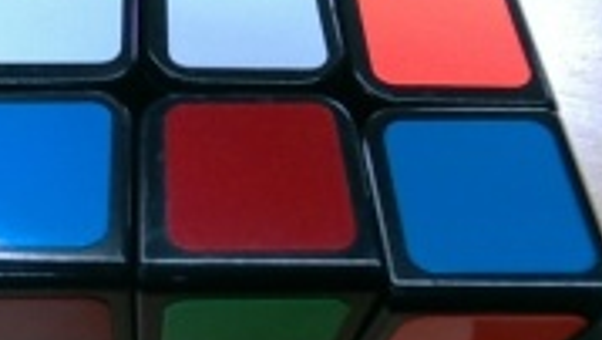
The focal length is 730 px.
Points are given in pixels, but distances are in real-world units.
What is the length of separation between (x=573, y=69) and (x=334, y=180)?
19.3 centimetres

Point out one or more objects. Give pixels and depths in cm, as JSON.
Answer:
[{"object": "cube", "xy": [250, 106], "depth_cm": 6.8}]

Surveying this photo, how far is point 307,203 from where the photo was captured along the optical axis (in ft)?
0.209

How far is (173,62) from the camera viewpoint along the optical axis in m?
0.069

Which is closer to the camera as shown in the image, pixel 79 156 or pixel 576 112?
pixel 79 156

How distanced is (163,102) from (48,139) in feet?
0.036

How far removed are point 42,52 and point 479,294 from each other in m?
0.045

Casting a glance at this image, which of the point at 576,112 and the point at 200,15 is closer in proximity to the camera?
the point at 200,15

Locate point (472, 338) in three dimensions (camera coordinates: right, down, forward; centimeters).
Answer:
(1.5, 1.5, 7.0)

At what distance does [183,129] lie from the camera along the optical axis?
0.065 metres

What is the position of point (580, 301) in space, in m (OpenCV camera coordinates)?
(0.023, 0.011, 0.067)

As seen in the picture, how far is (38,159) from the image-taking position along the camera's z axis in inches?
2.40

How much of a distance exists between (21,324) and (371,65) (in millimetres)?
41

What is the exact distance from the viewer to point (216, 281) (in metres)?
0.059

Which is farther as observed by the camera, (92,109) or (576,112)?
(576,112)

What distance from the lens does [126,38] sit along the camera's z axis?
0.070 metres

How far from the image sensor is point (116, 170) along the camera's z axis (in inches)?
2.43

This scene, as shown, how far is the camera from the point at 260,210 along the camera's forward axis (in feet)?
0.204
